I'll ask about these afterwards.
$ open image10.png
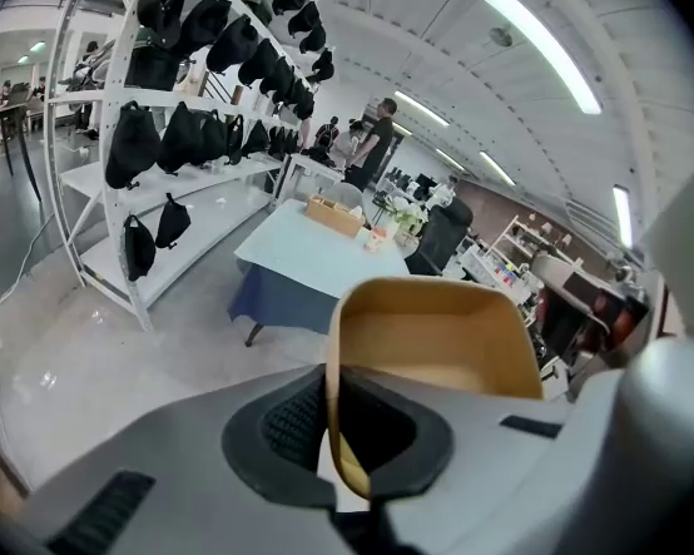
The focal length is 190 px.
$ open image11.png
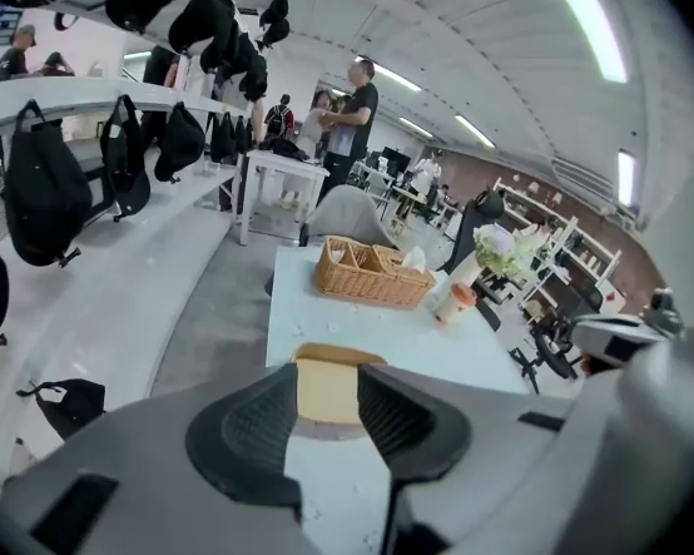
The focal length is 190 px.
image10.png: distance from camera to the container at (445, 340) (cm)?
17.0 cm, roughly.
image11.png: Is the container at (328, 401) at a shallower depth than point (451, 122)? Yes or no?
yes
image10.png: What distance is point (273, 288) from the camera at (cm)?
About 59.3 cm.
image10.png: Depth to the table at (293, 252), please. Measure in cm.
Somewhere near 64.8 cm.
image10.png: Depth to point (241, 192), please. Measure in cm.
Maybe 185.5 cm.
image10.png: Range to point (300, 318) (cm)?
Looks like 69.0 cm.
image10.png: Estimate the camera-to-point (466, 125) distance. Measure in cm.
I'd estimate 317.0 cm.
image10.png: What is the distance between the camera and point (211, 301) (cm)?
Close to 99.7 cm.
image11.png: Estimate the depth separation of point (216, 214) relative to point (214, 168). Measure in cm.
46.1 cm behind.
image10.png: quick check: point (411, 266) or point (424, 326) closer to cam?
The nearer one is point (424, 326).
